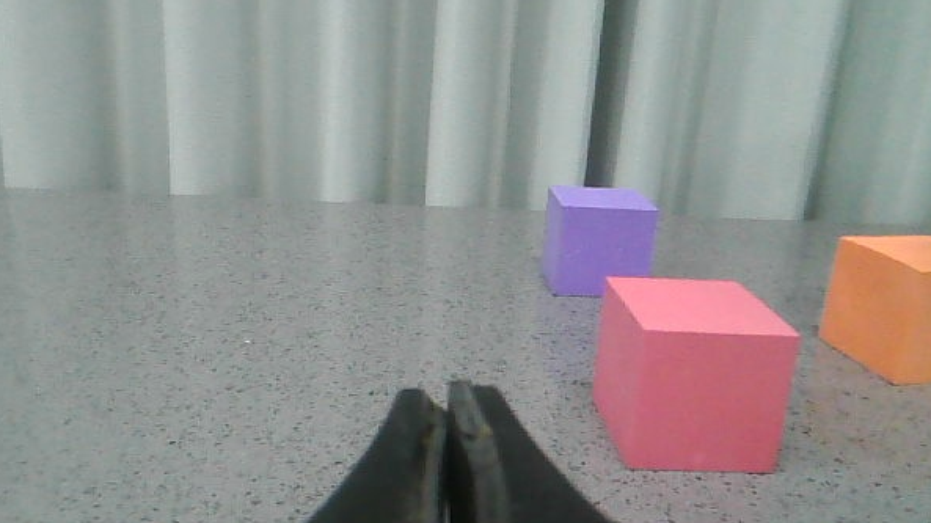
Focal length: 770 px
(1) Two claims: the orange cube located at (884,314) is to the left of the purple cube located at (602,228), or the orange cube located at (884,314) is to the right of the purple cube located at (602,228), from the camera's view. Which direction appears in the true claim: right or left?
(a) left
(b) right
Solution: (b) right
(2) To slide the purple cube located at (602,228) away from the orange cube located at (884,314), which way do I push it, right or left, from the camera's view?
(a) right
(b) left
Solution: (b) left
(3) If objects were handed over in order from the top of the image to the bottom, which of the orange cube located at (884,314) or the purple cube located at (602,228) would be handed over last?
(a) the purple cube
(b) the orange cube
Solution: (b) the orange cube
